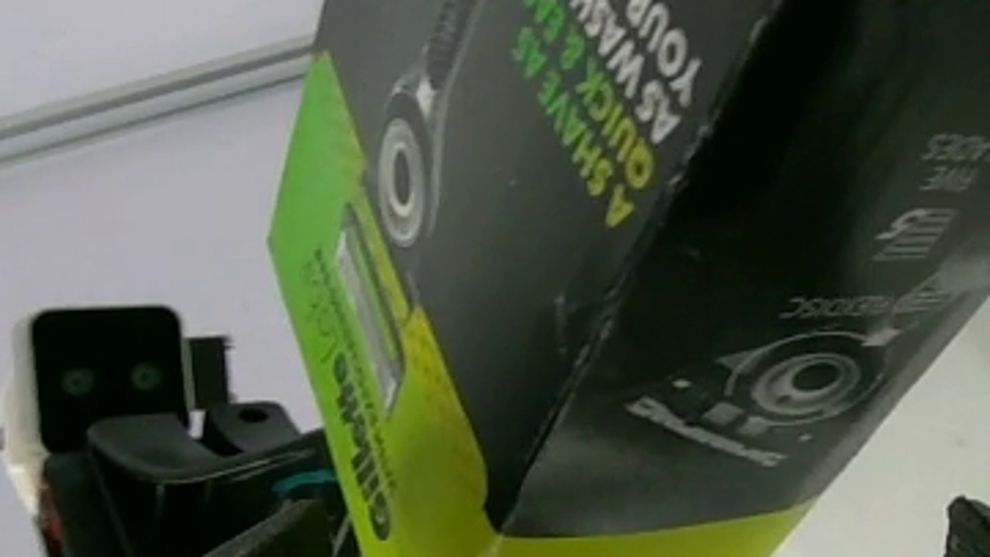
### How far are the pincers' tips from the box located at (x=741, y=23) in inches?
The box located at (x=741, y=23) lies roughly 3.1 inches from the fingertips.

